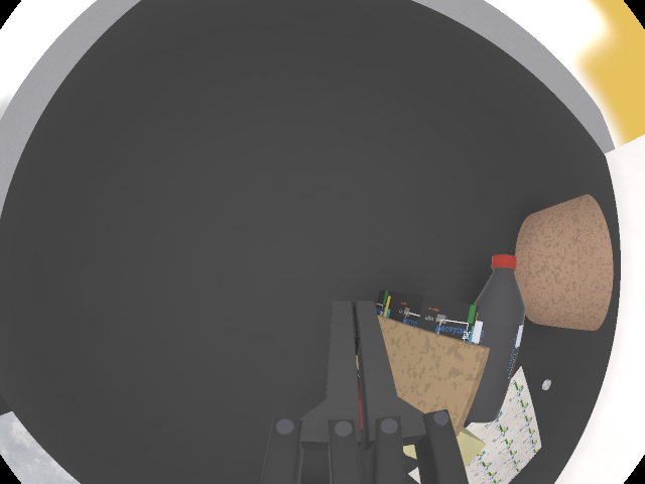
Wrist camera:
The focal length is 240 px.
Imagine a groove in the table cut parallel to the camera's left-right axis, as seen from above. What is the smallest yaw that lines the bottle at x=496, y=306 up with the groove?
~79°.
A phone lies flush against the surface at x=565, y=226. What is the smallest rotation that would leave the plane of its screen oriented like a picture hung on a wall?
~0°.
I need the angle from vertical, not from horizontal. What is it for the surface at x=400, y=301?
~0°.
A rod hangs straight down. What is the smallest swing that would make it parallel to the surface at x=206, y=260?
~90°.
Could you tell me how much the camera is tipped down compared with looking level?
~79°.
